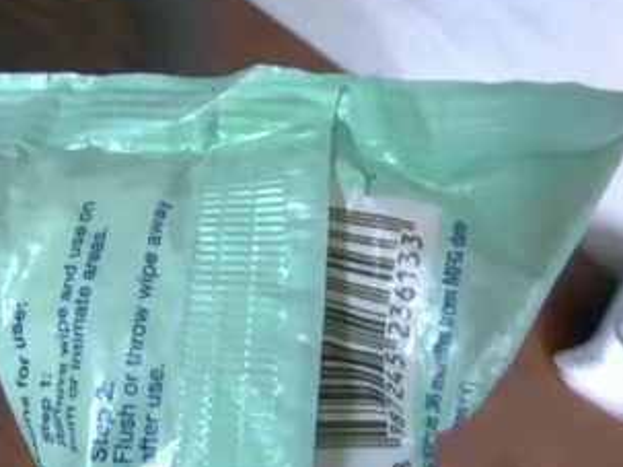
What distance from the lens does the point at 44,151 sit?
78 millimetres

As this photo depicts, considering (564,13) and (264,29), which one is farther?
(264,29)

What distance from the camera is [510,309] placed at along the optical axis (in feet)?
0.25

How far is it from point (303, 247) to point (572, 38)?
49.7cm

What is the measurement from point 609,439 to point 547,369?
93 millimetres

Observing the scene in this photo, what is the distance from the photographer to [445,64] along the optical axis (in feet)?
1.91

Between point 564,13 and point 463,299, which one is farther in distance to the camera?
point 564,13

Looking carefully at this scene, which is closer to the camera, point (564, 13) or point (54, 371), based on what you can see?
point (54, 371)

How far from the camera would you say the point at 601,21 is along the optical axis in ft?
1.59

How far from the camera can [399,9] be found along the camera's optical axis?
551 millimetres

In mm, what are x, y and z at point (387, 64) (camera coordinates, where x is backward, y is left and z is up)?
(-610, -68, 153)

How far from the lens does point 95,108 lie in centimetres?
7.9

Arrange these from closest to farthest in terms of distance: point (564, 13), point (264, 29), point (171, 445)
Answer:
point (171, 445) < point (564, 13) < point (264, 29)

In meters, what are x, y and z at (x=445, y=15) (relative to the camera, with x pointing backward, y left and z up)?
(-0.536, -0.105, 0.173)

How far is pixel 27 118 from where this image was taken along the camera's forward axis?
80 millimetres

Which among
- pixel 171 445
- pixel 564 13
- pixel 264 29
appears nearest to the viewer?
pixel 171 445

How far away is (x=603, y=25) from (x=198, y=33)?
1.063ft

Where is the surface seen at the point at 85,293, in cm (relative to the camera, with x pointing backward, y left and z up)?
(-6.9, 2.4, -0.6)

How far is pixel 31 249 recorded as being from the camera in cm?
7.1

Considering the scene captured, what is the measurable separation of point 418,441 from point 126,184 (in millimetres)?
42

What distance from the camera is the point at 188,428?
0.07m

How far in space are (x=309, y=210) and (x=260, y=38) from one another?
0.57 m
